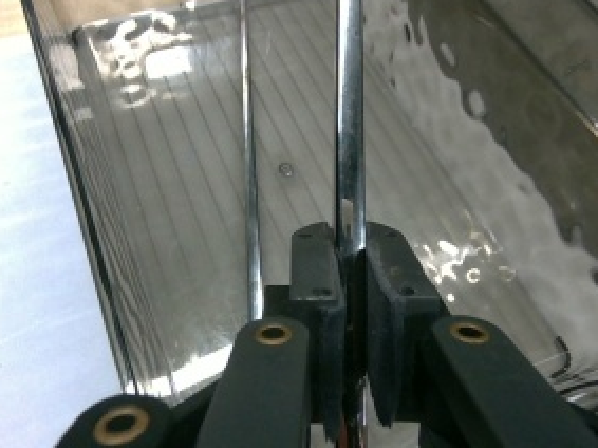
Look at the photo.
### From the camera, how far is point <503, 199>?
About 19.0 cm

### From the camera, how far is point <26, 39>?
About 24.9 cm

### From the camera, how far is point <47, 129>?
About 22.1 cm

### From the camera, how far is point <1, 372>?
About 16.8 cm

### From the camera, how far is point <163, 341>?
About 17.4 cm

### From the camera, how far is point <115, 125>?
About 22.1 cm

